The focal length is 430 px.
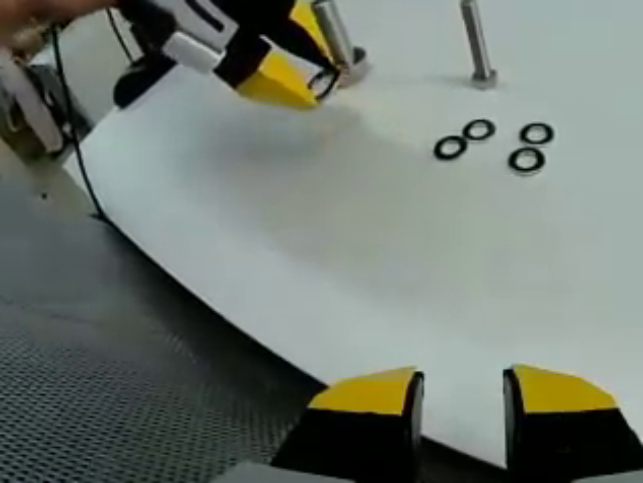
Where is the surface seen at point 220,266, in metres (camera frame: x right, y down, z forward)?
(-0.062, 0.016, 0.255)

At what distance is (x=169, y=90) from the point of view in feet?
1.591

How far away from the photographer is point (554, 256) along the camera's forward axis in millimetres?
164

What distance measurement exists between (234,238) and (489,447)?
0.187m

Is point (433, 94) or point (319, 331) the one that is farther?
point (433, 94)

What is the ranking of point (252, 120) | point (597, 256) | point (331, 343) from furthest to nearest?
point (252, 120)
point (331, 343)
point (597, 256)

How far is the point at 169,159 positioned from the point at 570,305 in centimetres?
33.8

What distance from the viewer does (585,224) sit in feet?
0.541

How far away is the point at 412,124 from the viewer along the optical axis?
25.4 cm

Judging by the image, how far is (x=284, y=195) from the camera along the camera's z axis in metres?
0.266

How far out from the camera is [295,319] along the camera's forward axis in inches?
8.23

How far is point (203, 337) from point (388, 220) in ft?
0.414

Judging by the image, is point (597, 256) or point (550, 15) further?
point (550, 15)

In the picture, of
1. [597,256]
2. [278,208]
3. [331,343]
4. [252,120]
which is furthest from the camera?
[252,120]

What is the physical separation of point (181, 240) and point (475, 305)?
0.201 metres

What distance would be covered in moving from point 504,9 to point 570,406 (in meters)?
0.332

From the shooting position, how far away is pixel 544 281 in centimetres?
16.1

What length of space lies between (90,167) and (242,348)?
36.7 centimetres

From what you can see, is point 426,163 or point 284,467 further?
point 426,163

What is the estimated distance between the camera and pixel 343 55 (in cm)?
29.8

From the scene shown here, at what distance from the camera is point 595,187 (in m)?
0.172

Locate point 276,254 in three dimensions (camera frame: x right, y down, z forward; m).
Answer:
(-0.025, 0.008, 0.239)

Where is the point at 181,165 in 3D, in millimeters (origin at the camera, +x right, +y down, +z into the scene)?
(-123, -60, 350)
